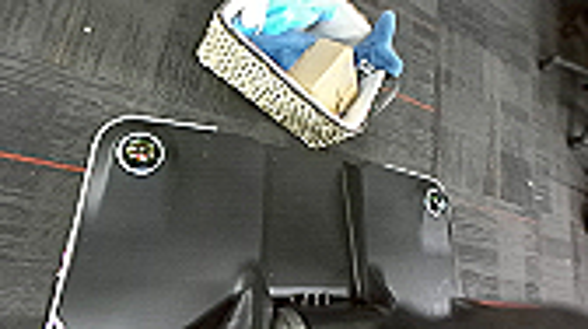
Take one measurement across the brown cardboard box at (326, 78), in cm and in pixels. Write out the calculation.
Actual size ≈ 13.2 cm
Opposite edges: (312, 96), (349, 50)
Size in the image = sqrt((349 - 312)^2 + (96 - 50)^2) = 59 px
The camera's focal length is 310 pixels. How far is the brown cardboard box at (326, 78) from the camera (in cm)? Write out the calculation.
Distance from the camera = focal length * actual size / size in the image = 310 * 13.2 / 59 = 69.4 cm
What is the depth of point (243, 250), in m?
0.439
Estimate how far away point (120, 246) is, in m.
0.370
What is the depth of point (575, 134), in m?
1.583
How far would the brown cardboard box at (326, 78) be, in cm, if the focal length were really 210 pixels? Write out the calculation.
Distance from the camera = focal length * actual size / size in the image = 210 * 13.2 / 59 = 47.0 cm
